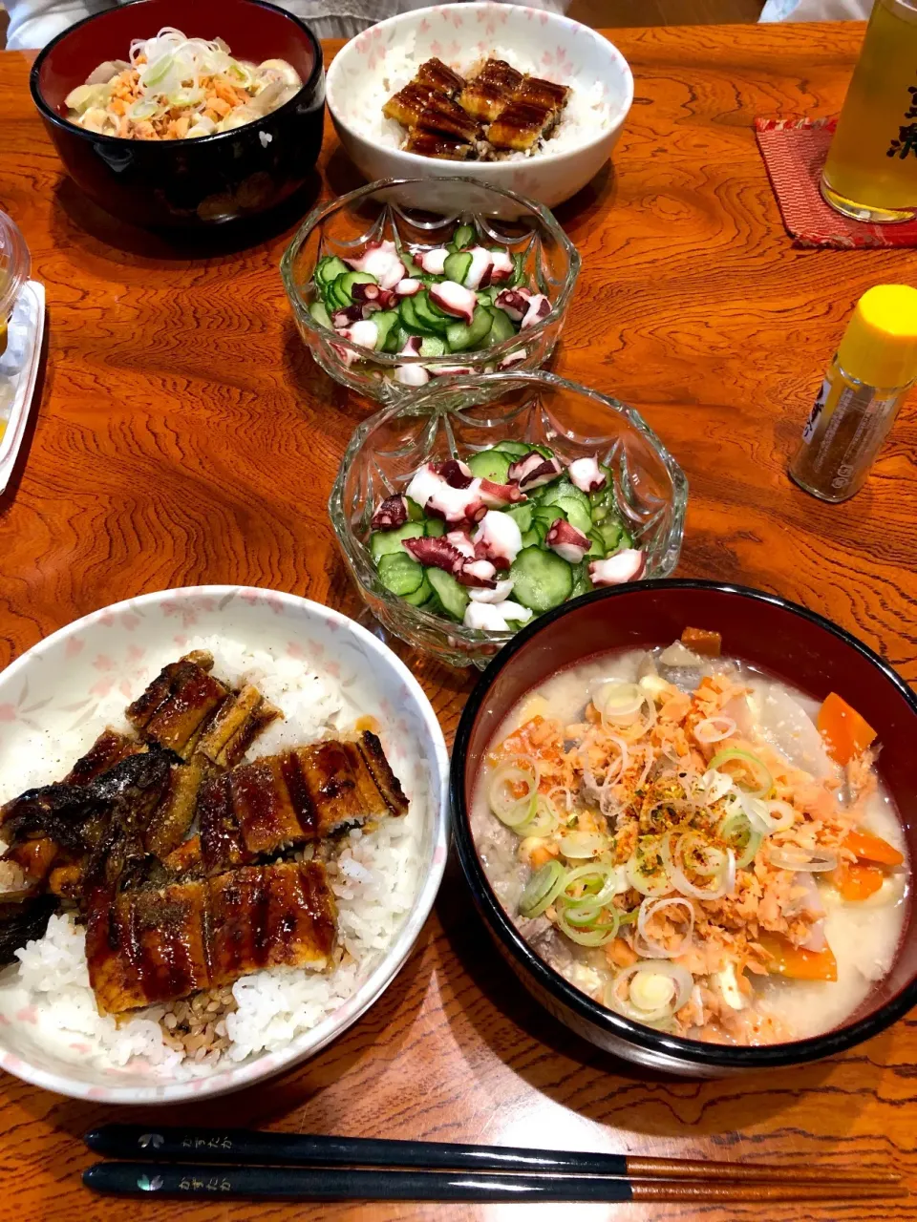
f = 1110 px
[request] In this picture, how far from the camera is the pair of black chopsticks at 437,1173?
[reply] ~0.281 m.
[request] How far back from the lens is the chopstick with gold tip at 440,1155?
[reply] ~0.282 m.
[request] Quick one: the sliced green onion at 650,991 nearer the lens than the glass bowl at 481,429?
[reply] Yes.
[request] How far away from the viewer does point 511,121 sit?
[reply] ~0.517 m.
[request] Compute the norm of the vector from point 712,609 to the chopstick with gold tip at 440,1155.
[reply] ~0.165 m.
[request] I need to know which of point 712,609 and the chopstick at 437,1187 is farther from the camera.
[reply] Point 712,609.
